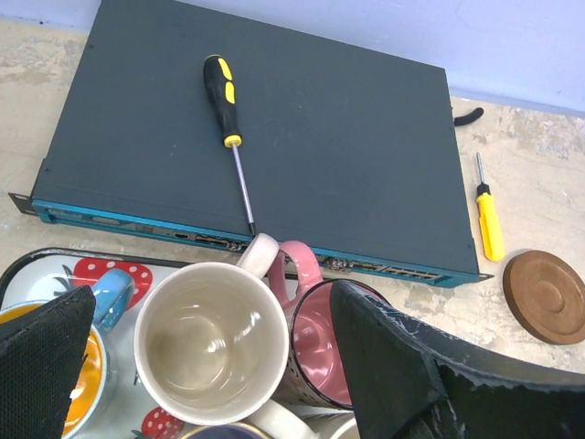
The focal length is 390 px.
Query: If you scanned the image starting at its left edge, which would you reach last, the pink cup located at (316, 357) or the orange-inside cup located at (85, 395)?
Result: The pink cup.
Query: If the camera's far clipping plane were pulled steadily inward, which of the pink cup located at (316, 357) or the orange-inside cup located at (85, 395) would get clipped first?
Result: The pink cup.
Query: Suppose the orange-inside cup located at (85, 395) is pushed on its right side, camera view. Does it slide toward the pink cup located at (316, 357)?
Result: No.
